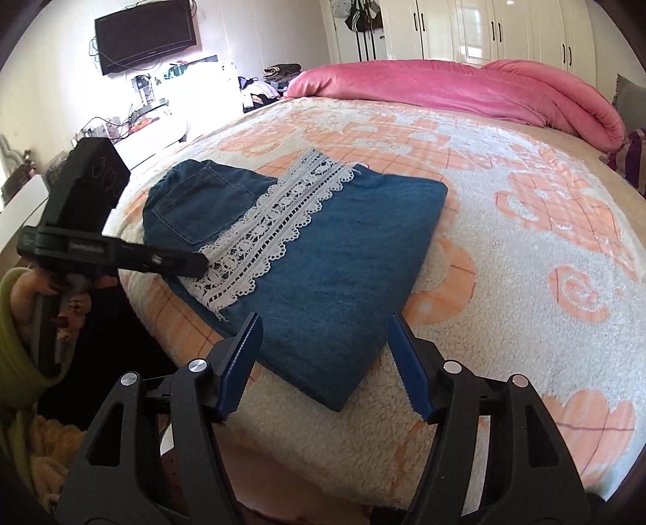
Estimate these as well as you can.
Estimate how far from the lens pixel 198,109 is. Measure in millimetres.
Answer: 1286 mm
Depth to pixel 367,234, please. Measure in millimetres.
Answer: 195 mm
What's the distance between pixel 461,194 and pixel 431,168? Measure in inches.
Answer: 3.0 in
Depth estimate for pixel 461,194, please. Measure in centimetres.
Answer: 25.3 cm
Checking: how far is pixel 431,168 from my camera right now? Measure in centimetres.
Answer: 30.9 cm
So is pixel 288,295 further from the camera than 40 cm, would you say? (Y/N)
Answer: N
